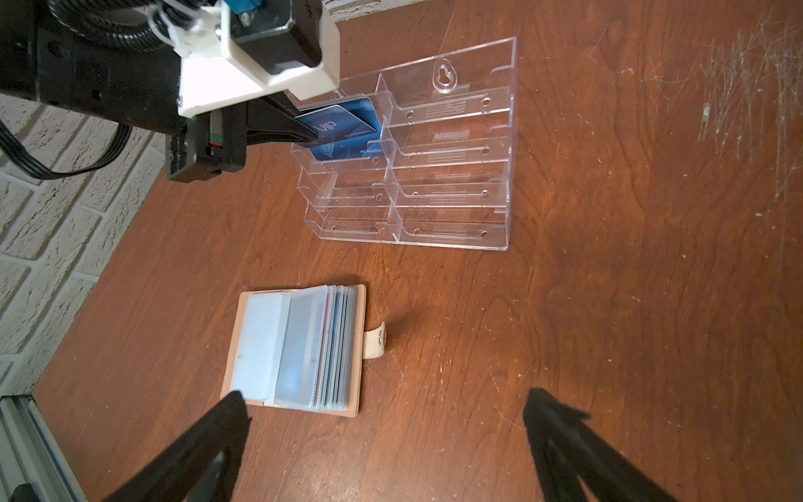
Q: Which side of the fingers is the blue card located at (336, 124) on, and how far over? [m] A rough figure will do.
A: 0.05 left
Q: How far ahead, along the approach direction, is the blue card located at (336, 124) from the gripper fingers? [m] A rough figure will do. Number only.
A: 0.20
